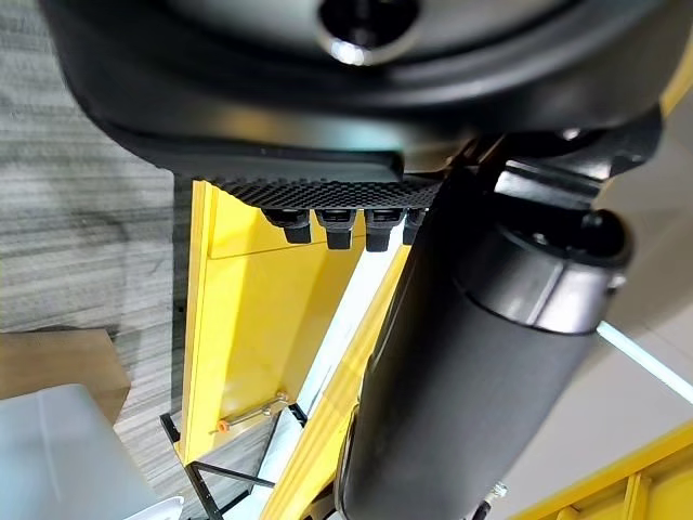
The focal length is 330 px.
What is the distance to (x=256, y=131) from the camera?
0.162ft

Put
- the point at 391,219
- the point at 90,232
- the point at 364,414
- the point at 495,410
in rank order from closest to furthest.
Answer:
1. the point at 495,410
2. the point at 364,414
3. the point at 391,219
4. the point at 90,232

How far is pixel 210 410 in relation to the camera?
3.301 feet

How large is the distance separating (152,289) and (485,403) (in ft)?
3.487

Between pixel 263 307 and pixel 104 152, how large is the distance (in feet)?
1.516

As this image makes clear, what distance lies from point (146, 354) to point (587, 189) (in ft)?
4.302

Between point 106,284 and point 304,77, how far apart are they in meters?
1.016

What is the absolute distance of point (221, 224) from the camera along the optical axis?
624 millimetres

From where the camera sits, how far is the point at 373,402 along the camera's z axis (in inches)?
3.19

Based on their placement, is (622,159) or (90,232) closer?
(622,159)

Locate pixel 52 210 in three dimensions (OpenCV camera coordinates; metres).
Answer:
(-0.623, -0.129, 0.661)

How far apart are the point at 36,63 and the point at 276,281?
1.850 feet

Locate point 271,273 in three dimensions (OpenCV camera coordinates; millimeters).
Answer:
(-217, -1, 793)

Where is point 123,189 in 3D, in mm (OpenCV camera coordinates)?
(-519, -187, 722)

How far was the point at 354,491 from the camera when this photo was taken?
9.4 centimetres

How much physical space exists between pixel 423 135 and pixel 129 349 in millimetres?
1249

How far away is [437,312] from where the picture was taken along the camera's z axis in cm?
6.1

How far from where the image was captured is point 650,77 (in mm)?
43

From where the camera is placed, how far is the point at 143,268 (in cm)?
87.3

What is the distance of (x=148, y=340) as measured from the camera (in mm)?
1062

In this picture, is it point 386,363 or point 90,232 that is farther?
point 90,232

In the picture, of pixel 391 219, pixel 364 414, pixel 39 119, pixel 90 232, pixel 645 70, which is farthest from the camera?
pixel 90 232

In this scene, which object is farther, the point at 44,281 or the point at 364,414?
the point at 44,281
